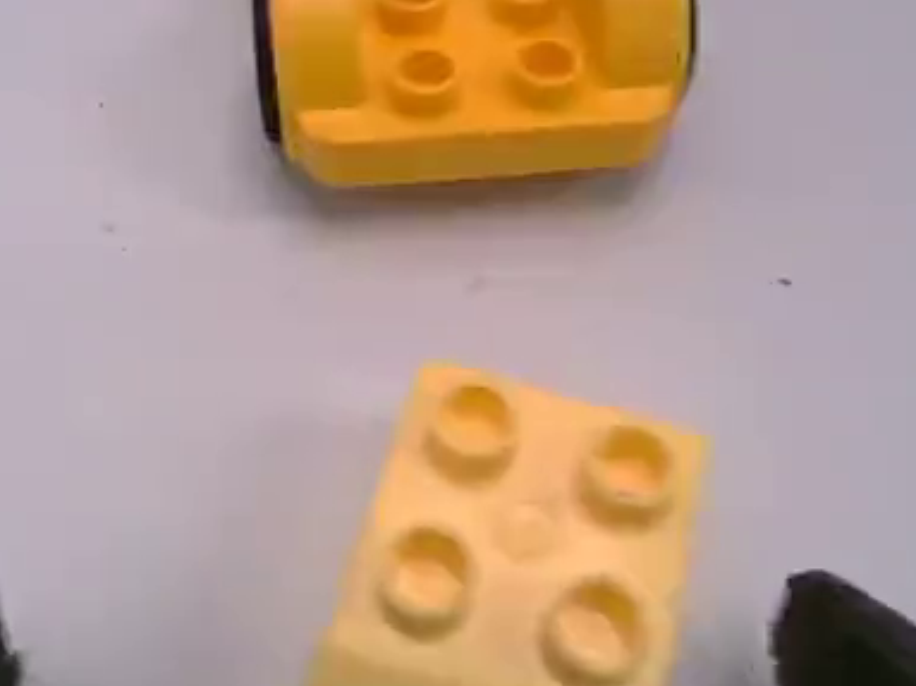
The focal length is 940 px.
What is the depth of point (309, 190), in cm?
14.3
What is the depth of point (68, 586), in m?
0.111
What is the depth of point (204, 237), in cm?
13.9
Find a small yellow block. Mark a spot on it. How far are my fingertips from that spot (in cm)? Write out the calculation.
Where the fingertips would meet: pixel (395, 630), depth ≈ 9.5 cm
Small yellow block: pixel (508, 629), depth ≈ 7.8 cm
Forward = object depth - fingertip depth = 7.8 - 9.5 = -1.7 cm
Right of the fingertips ≈ 0.9 cm
Down from the fingertips ≈ -0.6 cm
Total distance = √(forward² + right² + down²) = √((-1.7)² + 0.9² + (-0.6)²) = 2.0 cm
